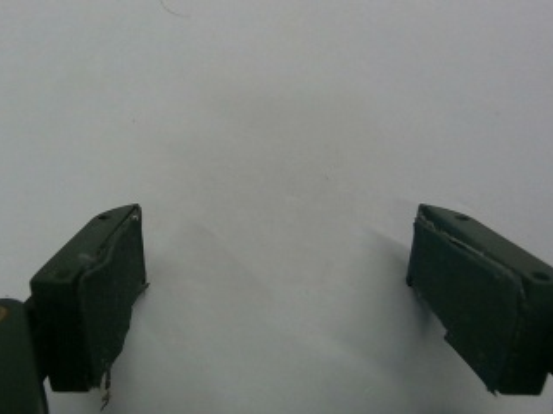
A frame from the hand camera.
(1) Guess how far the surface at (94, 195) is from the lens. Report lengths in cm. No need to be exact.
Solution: 13
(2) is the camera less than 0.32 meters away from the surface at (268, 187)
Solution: Yes
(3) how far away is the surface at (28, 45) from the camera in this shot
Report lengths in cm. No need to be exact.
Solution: 15
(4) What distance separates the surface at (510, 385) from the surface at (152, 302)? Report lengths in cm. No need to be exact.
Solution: 10
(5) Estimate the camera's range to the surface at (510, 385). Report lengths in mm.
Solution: 74
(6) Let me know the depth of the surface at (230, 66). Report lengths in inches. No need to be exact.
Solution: 6
